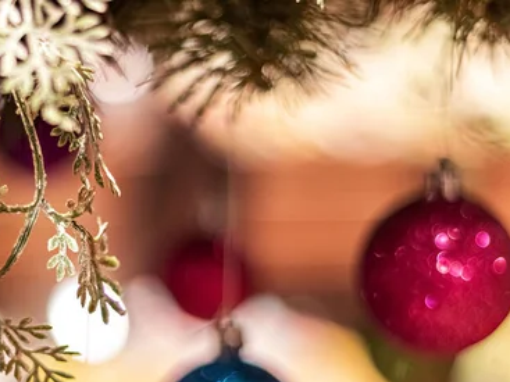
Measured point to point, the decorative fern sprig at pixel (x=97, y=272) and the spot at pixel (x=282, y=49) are fourteen centimetres apart.
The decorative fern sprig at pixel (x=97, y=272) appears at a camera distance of forty-six centimetres.
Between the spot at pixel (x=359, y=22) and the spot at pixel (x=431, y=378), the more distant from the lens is the spot at pixel (x=431, y=378).
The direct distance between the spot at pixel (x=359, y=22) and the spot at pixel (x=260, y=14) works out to five centimetres.
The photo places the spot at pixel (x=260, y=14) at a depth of fifty-four centimetres.
